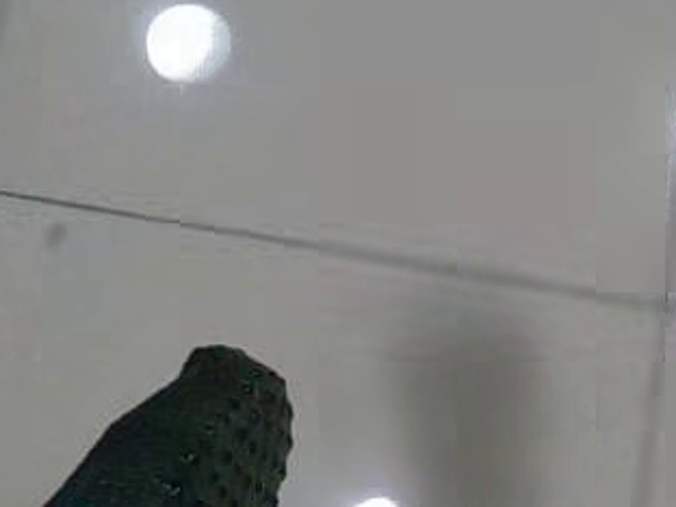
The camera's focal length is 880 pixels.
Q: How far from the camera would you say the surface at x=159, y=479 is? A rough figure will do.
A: 3 in
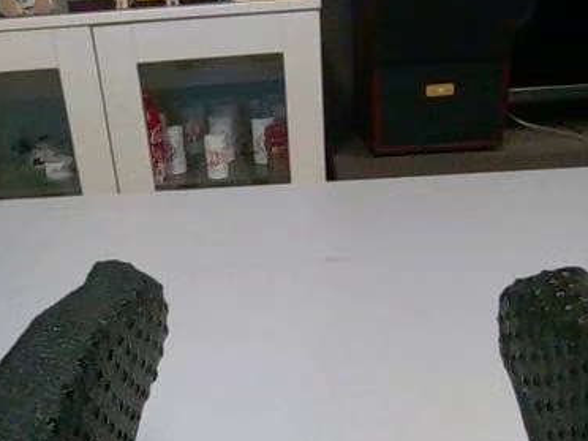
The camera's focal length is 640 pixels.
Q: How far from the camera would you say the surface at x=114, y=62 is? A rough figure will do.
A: 41 in
